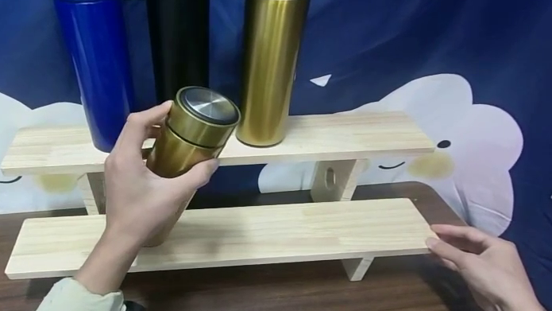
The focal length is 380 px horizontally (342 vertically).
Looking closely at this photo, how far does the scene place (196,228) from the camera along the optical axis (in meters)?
0.488

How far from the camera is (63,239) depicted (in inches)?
18.21

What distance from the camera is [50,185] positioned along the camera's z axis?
0.566 meters

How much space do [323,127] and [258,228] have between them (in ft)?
0.601

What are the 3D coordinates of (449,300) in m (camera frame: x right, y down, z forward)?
(0.233, 0.220, 0.547)

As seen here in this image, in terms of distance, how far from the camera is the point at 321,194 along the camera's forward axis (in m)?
0.657

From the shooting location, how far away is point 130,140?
0.310 meters

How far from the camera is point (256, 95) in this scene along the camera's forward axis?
18.46 inches

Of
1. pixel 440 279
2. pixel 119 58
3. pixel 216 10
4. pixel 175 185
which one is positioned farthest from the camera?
pixel 440 279

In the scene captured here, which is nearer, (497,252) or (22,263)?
(22,263)

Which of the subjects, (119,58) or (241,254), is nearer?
(119,58)

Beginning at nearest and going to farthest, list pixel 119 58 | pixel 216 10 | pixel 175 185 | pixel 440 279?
pixel 175 185 → pixel 119 58 → pixel 216 10 → pixel 440 279

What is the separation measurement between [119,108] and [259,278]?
0.317 meters

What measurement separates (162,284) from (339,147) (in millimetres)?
314

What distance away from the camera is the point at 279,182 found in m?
0.689

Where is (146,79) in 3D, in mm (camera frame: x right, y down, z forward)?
(-181, -119, 524)

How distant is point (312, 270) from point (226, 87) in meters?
0.309

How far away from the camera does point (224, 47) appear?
1.596ft

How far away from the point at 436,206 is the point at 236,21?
1.571 feet

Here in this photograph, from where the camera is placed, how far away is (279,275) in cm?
53.8

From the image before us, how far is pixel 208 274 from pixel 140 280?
0.097 metres

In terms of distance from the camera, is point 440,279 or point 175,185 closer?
point 175,185

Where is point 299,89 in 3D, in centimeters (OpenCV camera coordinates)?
(3.0, -9.8, 54.6)
